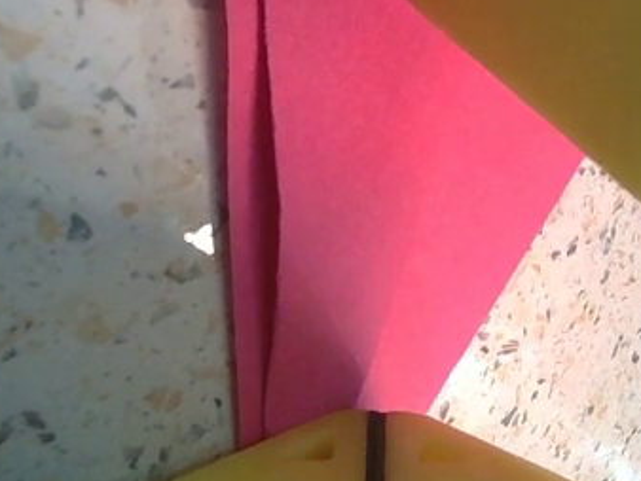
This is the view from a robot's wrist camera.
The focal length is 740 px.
what depth is the surface at x=355, y=379 at
[m] Leave out the unit.
0.093
camera to the surface at x=186, y=358 distance pls
[m] Leave out the unit.
0.076
Estimate the camera's range to the surface at x=325, y=343. [m] Leave out the unit.
0.087
Depth to the surface at x=247, y=124, please. [m] Leave out the unit.
0.070
Say the depth of the surface at x=71, y=144. [m] Leave out the unit.
0.061
